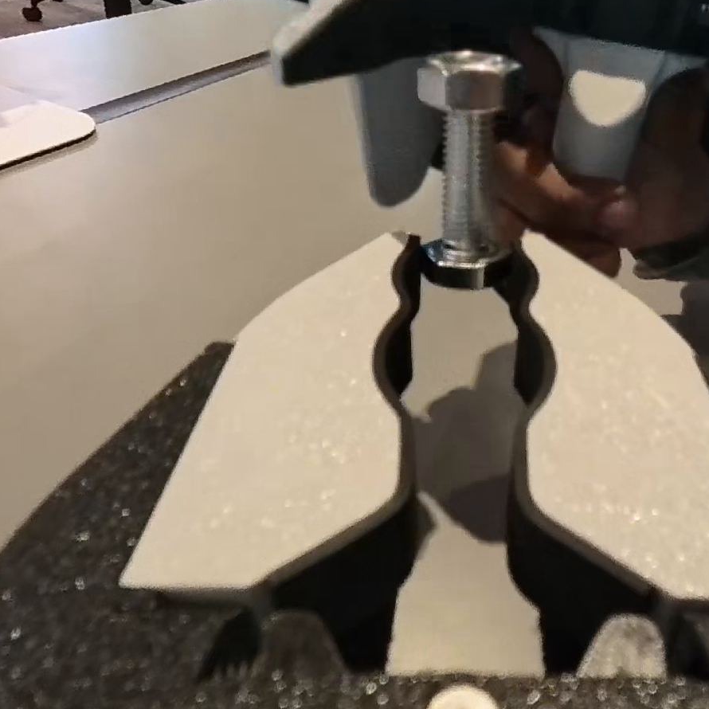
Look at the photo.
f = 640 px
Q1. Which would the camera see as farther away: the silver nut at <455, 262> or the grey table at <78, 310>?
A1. The grey table

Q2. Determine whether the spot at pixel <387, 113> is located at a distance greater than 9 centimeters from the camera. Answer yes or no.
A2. Yes

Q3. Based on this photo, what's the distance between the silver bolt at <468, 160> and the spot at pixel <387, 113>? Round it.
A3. 5 centimeters

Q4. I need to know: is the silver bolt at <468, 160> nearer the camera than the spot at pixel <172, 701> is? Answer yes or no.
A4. No

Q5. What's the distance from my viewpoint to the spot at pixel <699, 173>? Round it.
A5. 20 centimeters

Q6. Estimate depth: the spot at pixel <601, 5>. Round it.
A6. 16 centimeters

